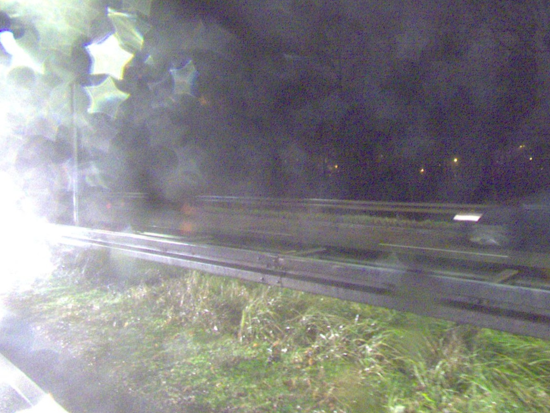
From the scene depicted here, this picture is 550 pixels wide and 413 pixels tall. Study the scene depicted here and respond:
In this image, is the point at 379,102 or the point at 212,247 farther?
the point at 379,102

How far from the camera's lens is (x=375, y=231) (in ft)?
52.0

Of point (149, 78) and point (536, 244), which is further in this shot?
point (149, 78)

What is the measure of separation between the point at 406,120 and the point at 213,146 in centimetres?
1441

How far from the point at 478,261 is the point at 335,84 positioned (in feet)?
137

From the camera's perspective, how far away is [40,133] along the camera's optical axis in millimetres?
53982

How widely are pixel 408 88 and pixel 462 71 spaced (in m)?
5.13

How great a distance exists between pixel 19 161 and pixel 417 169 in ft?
138

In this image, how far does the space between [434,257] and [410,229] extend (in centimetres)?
616

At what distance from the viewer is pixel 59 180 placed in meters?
53.5

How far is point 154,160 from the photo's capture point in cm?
3595

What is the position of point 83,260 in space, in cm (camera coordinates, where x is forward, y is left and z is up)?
(819, 295, -81)

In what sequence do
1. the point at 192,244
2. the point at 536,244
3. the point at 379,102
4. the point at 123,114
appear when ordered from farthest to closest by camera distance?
the point at 123,114
the point at 379,102
the point at 536,244
the point at 192,244

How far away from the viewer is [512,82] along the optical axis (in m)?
24.6

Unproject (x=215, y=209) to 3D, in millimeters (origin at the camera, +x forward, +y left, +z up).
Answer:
(24568, 2806, -94)

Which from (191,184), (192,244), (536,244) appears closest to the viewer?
(192,244)

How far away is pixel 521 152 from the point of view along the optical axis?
1140 inches

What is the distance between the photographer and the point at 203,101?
47281 mm

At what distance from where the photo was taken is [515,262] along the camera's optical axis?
822cm

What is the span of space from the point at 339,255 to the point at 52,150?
50.5 meters

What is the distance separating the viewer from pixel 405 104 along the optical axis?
35452 millimetres

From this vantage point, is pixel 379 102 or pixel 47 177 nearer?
pixel 379 102

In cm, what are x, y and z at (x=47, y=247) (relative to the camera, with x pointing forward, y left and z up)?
(908, 387, -66)
